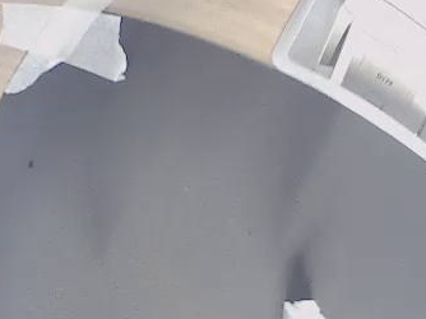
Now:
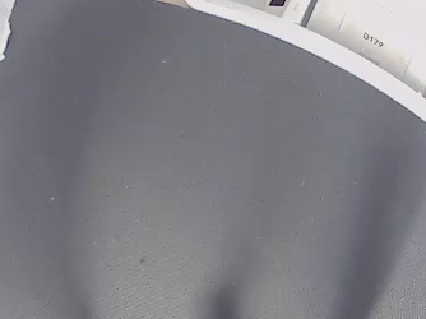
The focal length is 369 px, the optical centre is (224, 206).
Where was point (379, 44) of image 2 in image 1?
[389, 83]
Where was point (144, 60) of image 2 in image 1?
[249, 103]
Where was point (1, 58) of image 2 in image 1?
[121, 77]
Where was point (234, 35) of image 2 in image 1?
[305, 92]
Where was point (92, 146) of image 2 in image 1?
[215, 157]
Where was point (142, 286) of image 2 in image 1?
[247, 249]
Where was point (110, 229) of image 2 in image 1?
[228, 212]
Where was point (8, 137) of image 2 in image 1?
[139, 143]
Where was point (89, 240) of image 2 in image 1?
[212, 219]
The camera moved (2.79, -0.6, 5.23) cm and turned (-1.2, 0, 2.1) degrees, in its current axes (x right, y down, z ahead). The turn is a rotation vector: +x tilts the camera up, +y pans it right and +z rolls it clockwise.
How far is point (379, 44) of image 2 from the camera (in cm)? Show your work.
Same point in image 1: (389, 83)
Lens distortion: too large to triangulate
Depth ~ 16.8 cm
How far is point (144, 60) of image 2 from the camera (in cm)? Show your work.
Same point in image 1: (249, 103)
Lens distortion: too large to triangulate
Depth ~ 8.2 cm
